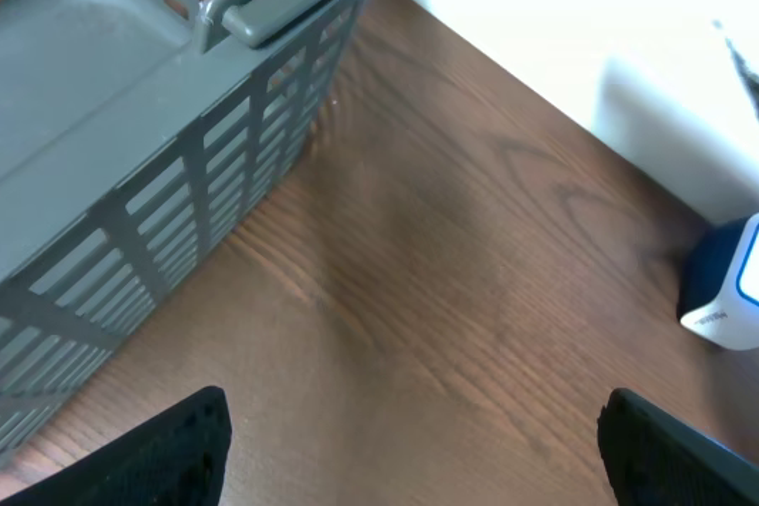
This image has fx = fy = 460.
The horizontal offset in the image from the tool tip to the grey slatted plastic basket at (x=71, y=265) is 109 mm to the left.
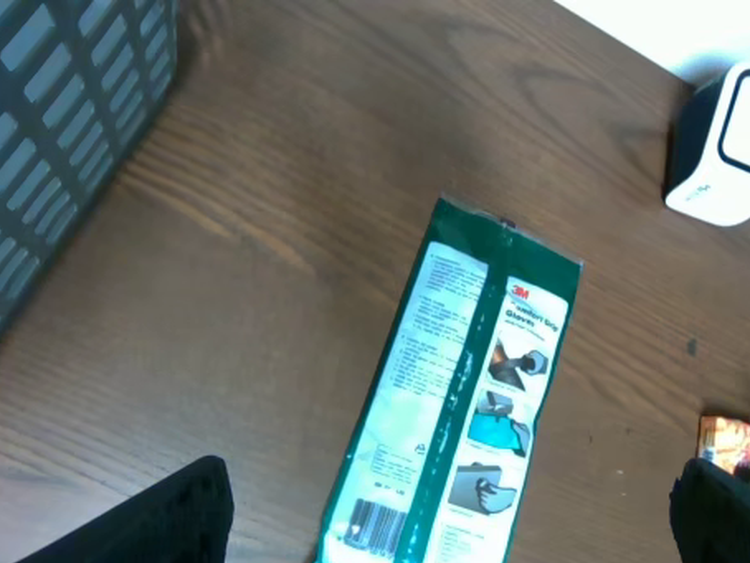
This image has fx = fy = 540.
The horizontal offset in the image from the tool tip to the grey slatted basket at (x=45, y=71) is 158 mm to the left.
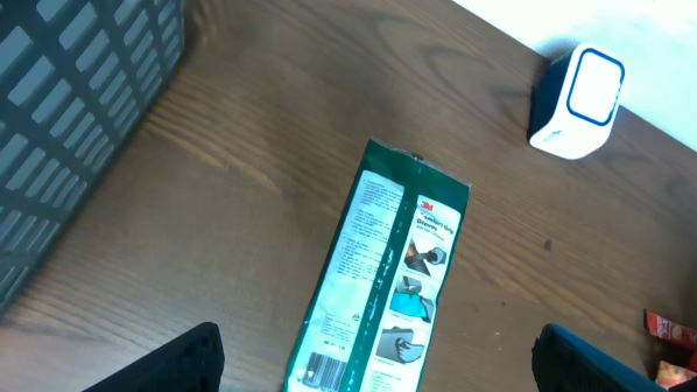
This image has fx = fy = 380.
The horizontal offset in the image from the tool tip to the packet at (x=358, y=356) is 16 mm to the left.
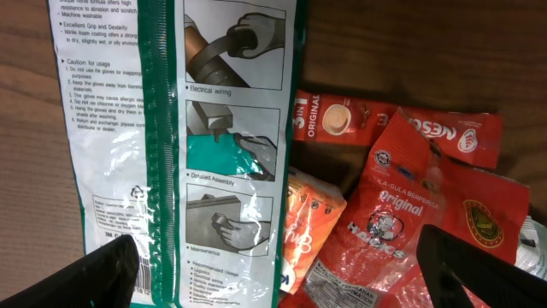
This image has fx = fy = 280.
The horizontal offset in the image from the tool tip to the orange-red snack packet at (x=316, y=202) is 26 mm to the right.
